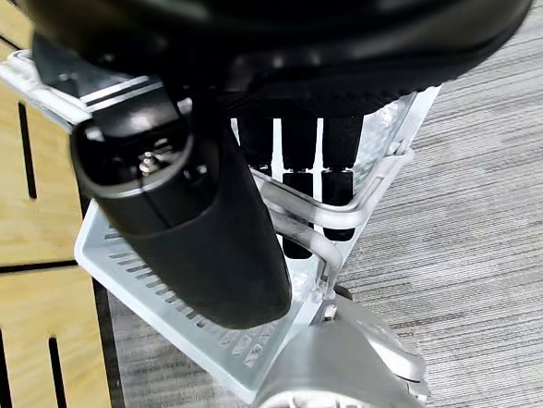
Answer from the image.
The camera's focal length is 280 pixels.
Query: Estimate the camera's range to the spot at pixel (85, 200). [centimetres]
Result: approx. 61.5 cm
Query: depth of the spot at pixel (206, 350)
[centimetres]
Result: approx. 26.4 cm
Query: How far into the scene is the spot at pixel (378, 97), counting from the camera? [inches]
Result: approx. 2.6 in
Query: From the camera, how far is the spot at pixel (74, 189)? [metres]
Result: approx. 0.589 m
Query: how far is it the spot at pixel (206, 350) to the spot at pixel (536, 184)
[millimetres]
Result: approx. 678 mm
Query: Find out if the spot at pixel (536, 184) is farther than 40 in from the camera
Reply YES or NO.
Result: NO
